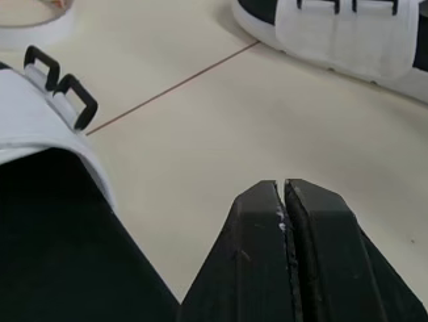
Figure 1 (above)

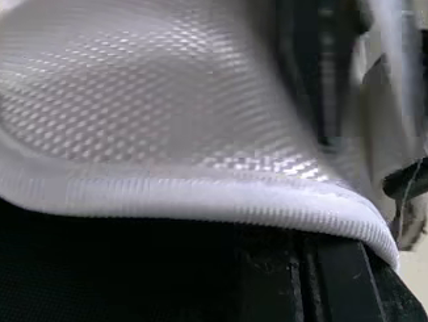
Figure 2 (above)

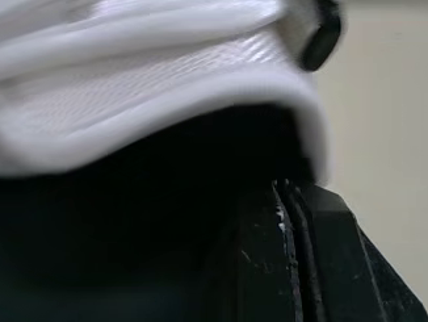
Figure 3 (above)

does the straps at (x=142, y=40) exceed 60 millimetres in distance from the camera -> yes
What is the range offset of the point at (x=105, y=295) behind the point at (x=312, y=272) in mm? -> 25 millimetres
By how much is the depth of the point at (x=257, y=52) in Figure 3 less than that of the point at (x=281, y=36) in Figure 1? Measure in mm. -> 301 millimetres
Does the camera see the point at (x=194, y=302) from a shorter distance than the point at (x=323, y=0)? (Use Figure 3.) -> yes
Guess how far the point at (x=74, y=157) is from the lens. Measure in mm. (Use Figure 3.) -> 86 millimetres
